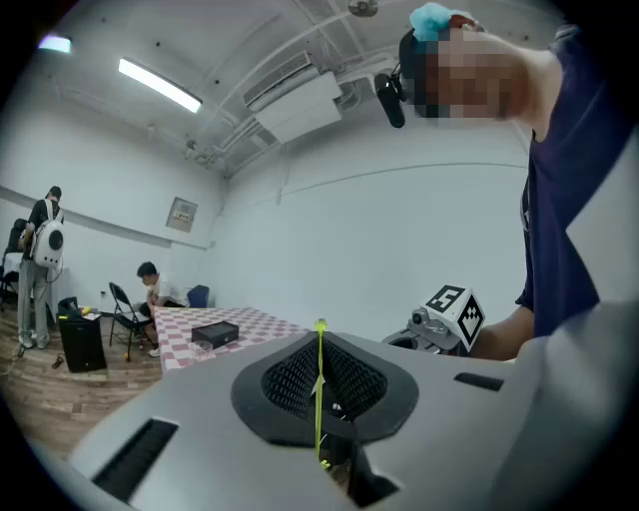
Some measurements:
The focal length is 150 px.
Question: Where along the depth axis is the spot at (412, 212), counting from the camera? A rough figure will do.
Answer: ~0.99 m

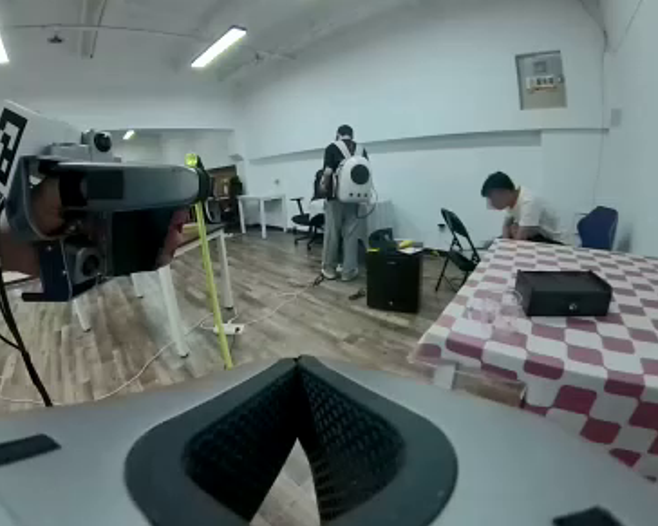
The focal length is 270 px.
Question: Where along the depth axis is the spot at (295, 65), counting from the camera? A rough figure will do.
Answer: ~3.70 m

